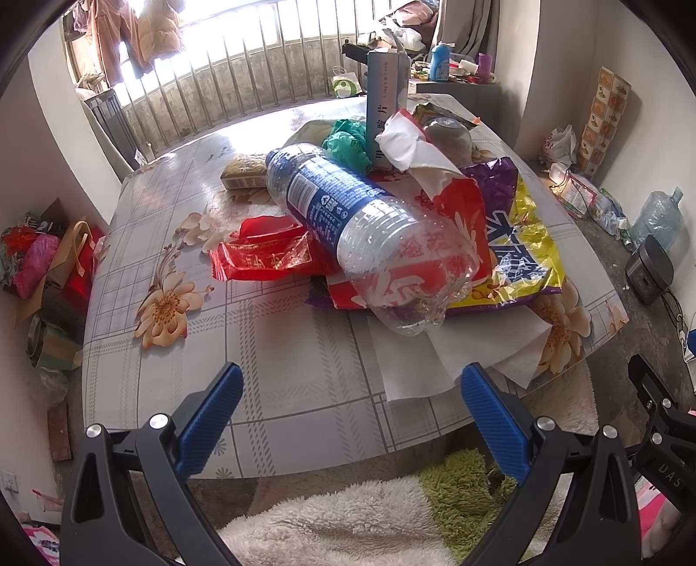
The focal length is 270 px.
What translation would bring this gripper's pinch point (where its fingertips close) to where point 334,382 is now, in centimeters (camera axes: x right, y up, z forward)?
(-0.9, -2.4, 3.9)

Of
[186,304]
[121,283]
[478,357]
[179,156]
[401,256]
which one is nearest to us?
[401,256]

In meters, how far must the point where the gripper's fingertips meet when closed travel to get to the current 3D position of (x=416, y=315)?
0.044

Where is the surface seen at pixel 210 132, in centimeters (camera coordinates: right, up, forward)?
(-113.2, 132.6, 169.6)

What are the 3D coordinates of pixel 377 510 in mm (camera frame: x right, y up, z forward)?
(18, -132, 123)

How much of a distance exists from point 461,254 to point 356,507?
0.528 feet

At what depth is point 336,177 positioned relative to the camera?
174 millimetres

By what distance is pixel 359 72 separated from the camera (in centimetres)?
169.4

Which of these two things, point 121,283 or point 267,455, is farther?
point 121,283

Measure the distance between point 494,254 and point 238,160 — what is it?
31.1 cm

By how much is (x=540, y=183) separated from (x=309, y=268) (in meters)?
0.344

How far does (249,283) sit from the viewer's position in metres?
0.222

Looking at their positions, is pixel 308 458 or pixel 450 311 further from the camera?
pixel 450 311

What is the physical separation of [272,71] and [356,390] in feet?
7.899

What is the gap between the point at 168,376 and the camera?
178 millimetres

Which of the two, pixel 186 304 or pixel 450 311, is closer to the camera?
pixel 450 311

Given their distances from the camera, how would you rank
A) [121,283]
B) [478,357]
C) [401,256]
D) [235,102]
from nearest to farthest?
[401,256], [478,357], [121,283], [235,102]

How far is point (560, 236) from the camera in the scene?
0.749 ft

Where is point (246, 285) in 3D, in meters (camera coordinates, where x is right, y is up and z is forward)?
(-0.088, 0.007, 0.221)

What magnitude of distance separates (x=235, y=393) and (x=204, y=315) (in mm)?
134

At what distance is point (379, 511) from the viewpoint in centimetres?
12.3

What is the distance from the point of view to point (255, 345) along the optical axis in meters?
0.189

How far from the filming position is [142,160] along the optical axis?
1099 mm

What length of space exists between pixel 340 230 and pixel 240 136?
399 millimetres

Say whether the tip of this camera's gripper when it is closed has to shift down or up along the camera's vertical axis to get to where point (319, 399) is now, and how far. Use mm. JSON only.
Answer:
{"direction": "down", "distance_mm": 34}

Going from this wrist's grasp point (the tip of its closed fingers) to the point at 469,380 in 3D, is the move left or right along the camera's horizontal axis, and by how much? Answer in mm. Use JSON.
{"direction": "right", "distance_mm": 50}

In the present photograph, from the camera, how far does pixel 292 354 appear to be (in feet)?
0.602
